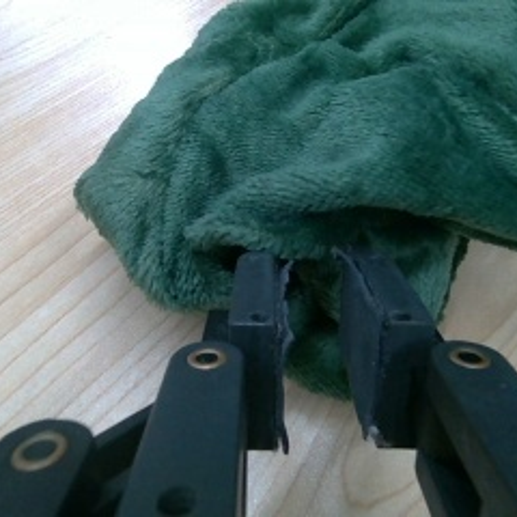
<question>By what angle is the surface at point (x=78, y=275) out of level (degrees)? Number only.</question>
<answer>0</answer>
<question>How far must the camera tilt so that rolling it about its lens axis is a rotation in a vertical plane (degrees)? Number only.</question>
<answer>60</answer>
